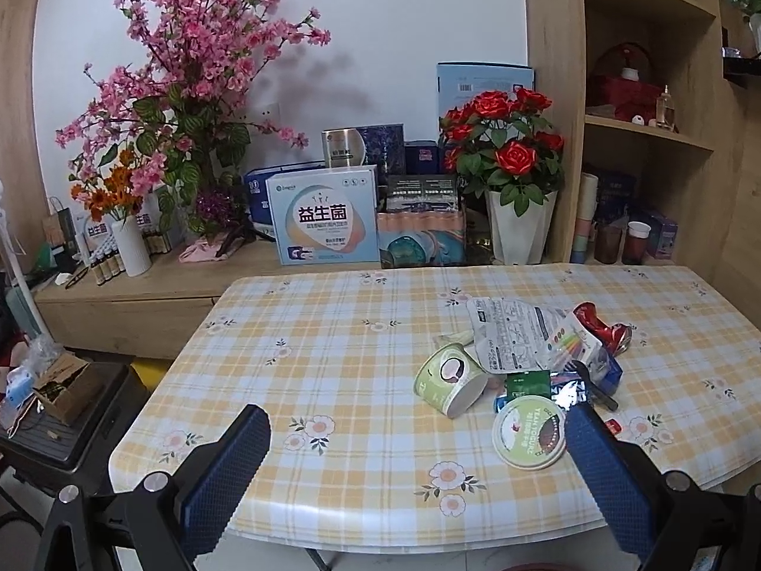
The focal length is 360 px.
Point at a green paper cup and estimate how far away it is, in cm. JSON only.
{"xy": [450, 381], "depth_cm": 40.9}
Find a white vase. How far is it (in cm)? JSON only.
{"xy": [519, 240], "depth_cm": 81.7}
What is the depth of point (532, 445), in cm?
36.3
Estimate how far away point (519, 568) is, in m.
0.438
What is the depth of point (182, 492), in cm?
6.4
